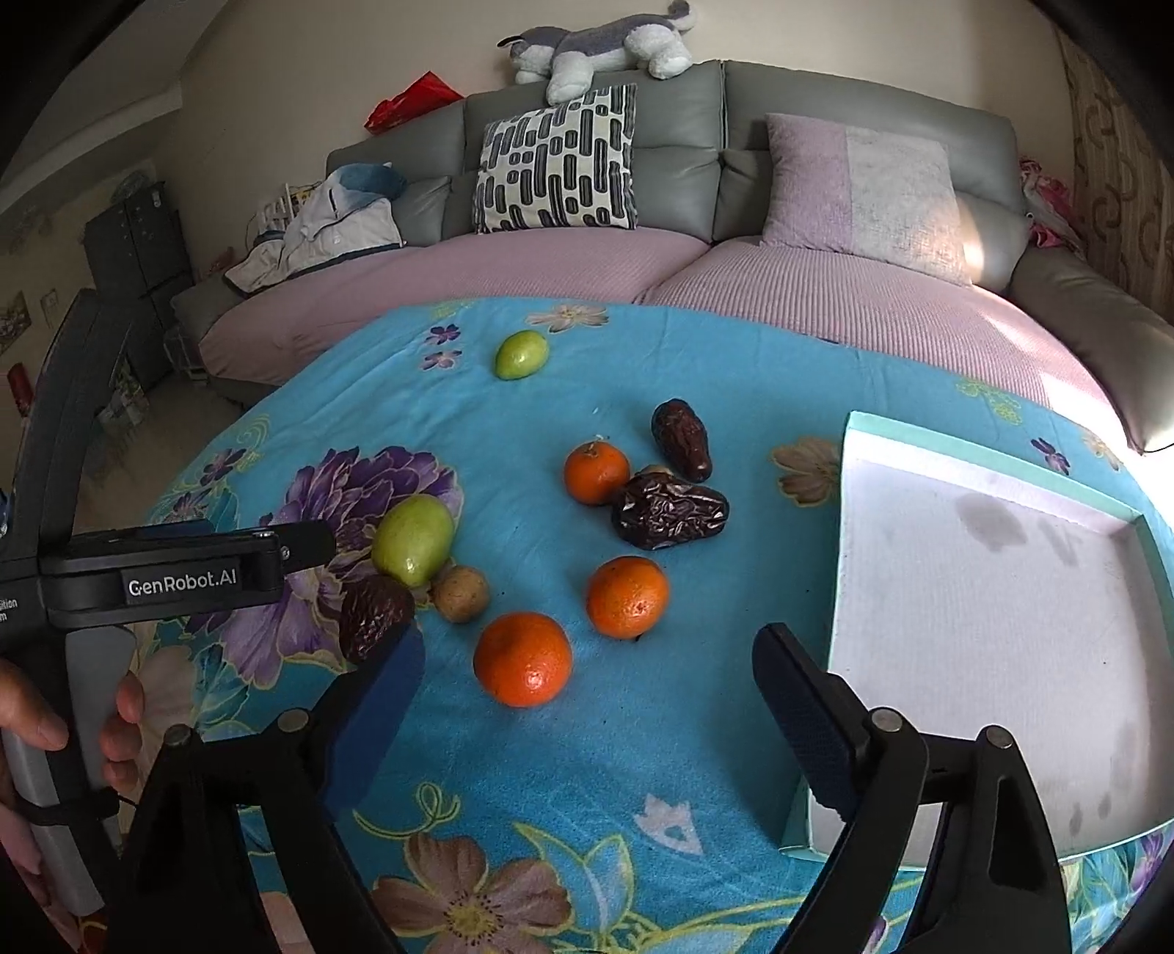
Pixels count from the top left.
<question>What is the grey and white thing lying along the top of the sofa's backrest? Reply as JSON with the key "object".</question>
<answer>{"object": "stuffed toy animal"}</answer>
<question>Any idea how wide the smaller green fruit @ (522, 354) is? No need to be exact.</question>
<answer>The smaller green fruit @ (522, 354): about 5 centimetres.</answer>
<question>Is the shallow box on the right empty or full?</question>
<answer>Empty</answer>
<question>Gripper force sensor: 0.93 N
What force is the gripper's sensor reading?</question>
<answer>0.93 N</answer>
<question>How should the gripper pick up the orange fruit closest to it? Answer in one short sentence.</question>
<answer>Close the jaws gently around its sides so the soft fruit isn't squashed.</answer>
